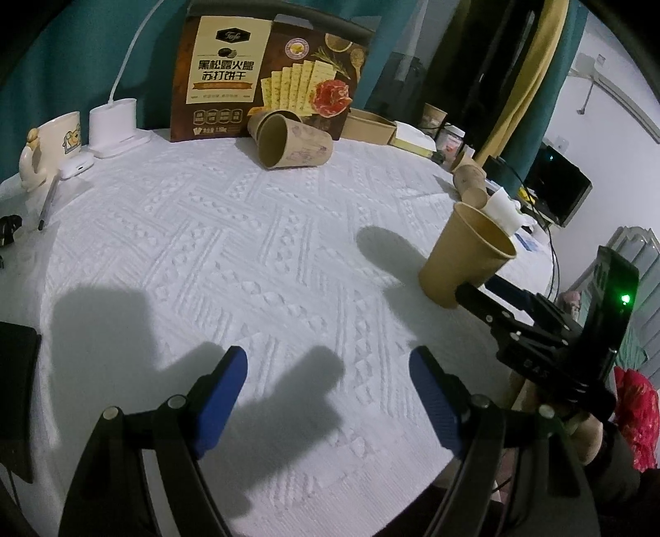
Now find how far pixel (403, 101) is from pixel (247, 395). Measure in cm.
151.5 cm.
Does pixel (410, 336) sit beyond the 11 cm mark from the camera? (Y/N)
Y.
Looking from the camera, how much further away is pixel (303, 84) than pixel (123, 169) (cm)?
11.2 cm.
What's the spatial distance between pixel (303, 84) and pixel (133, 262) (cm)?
38.8 cm.
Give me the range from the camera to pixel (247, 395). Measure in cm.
12.6 cm.
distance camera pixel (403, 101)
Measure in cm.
110.3 cm.
